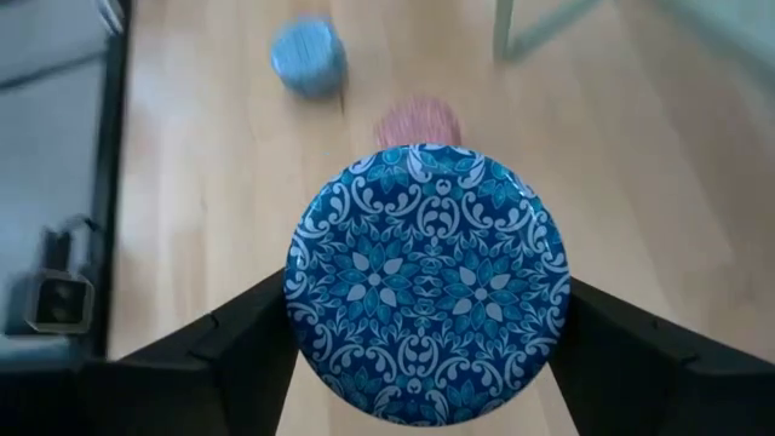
### Find the true width of the dark blue patterned round tin. Give it in cm. Answer in JSON.
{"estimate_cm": 5.7}

